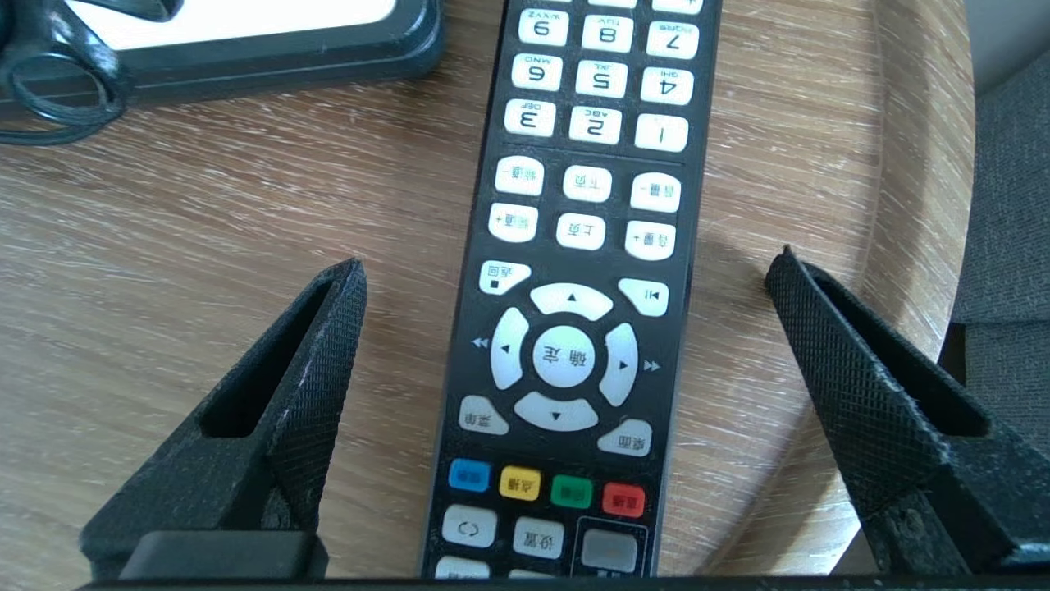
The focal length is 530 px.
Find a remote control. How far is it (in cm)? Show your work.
Location: (552, 454)
Edges: (461, 274), (688, 303)
Span in pixels = sqrt((688 - 461)**2 + (303 - 274)**2) = 229 px
Real span ~ 5.2 cm
Depth = focal length * real span / span in pixels = 530 * 5.2 / 229 = 12.0 cm
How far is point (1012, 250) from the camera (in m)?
0.456
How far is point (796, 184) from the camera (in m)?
0.149
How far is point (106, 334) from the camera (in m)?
0.158
